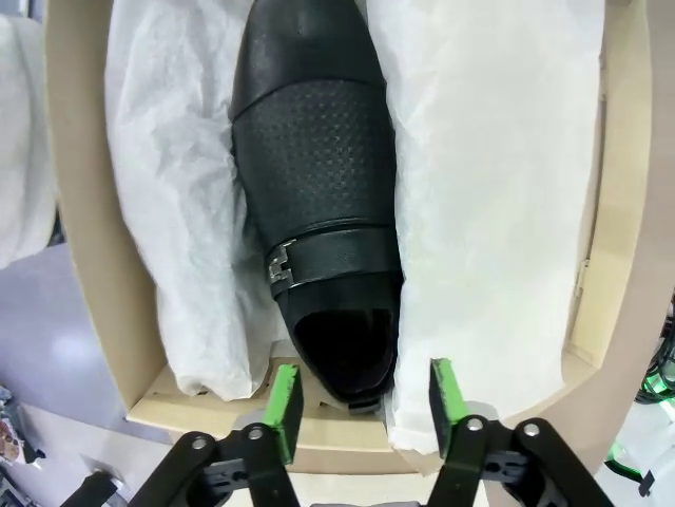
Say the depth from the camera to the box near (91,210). ~22.6 cm
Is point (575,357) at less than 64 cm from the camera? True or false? True
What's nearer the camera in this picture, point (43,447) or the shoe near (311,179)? The shoe near (311,179)
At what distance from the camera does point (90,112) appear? ~21.2 cm
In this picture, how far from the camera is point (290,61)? ~17.6 cm
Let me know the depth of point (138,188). ~21.2 cm
